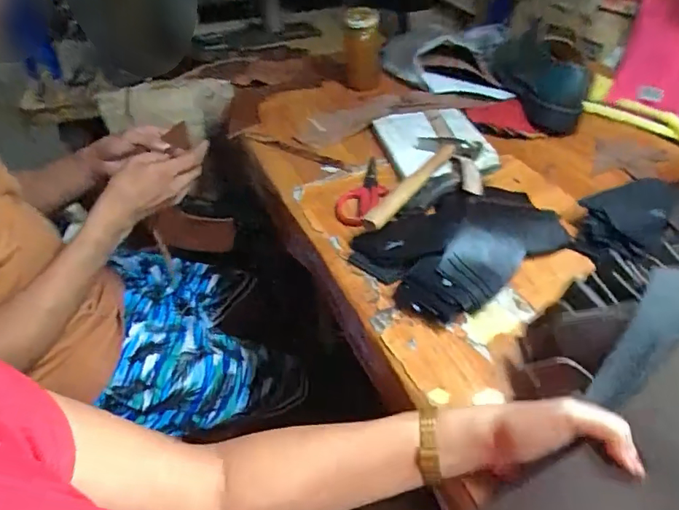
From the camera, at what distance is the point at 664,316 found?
329mm

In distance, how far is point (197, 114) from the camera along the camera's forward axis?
3.863 feet

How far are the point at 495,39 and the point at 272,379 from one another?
85.1 cm

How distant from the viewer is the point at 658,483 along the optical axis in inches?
11.92

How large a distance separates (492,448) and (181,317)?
2.130 feet

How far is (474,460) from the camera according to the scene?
0.364 metres

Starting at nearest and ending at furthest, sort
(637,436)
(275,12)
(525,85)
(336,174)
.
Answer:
(637,436) → (336,174) → (525,85) → (275,12)

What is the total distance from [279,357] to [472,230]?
450 mm

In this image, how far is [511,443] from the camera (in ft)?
1.145

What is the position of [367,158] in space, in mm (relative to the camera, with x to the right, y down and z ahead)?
(46, -156, 808)

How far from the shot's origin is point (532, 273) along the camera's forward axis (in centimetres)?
55.2

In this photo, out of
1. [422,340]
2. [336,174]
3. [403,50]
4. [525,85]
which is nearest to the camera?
[422,340]

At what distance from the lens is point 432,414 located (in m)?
0.388

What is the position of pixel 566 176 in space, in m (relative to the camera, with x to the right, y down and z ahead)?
(0.378, -0.131, 0.811)

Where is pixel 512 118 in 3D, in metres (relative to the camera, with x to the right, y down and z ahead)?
(0.303, -0.238, 0.856)

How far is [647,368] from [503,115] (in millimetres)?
638

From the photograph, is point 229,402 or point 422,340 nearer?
point 422,340

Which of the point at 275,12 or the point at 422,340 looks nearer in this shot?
the point at 422,340

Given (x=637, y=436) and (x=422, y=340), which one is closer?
(x=637, y=436)

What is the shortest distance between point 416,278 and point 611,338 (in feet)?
0.747

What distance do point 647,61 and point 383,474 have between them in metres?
0.925

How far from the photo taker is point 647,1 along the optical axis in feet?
2.691

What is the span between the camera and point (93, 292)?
82.9 cm
